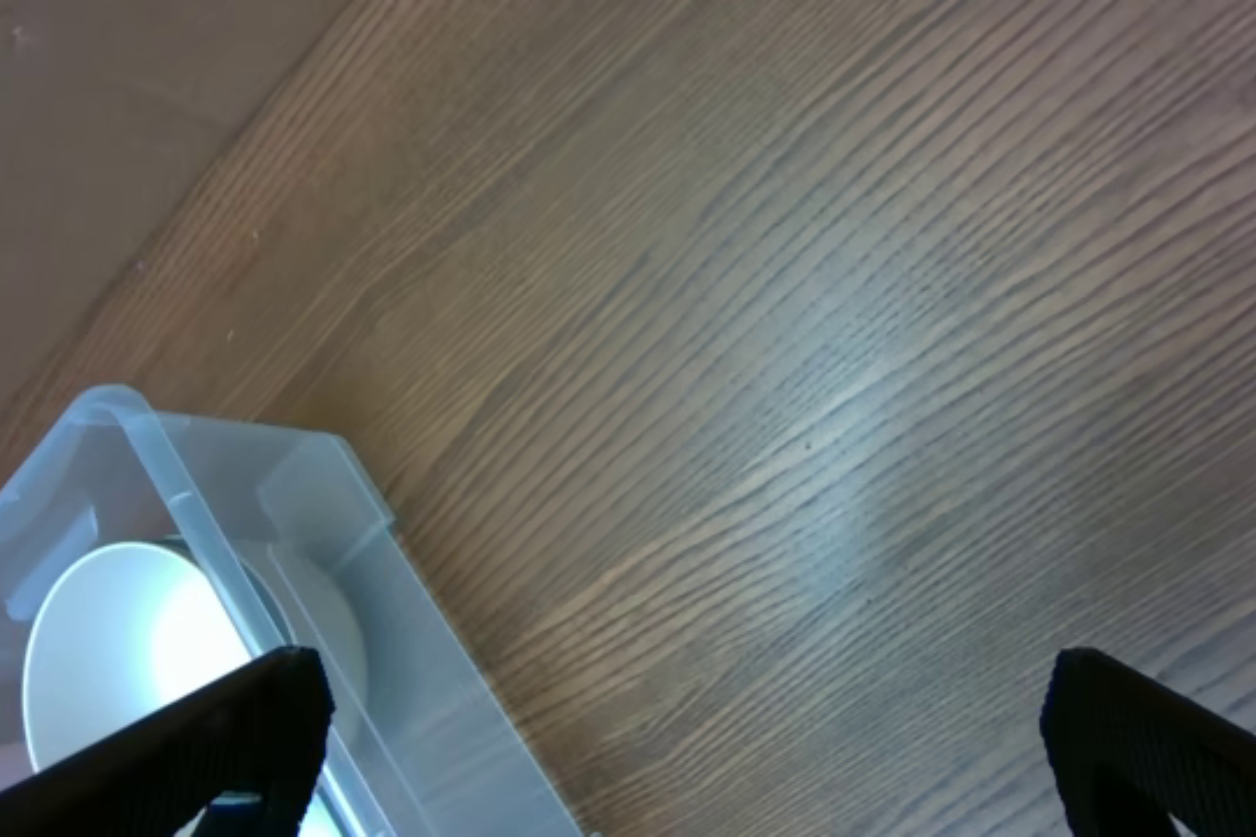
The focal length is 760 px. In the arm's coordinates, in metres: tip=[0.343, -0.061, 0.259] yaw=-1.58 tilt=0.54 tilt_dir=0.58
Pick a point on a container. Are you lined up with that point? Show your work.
Container: pixel (240, 489)
Where the gripper would land: (861, 500)
Error right in the image ≈ -0.287 m
Error up in the image ≈ 0.001 m
Image right, in the arm's axes = (cos(yaw), sin(yaw)) = (cos(-1.58), sin(-1.58)) = (-0.009, -1.000)
Image up, in the arm's axes = (-sin(yaw), cos(yaw)) = (1.000, -0.009)
Move = error right × image right + error up × image up = -0.287 × (-0.009, -1.000) + 0.001 × (1.000, -0.009) = (0.004, 0.287) m
Target = tip + move = (0.343, -0.061) + (0.004, 0.287) = (0.347, 0.226) m
Length of the move = √(0.004² + 0.287²) = 0.287 m
Lined up (within 0.02 m)? 0.287 ≥ 0.02, so no
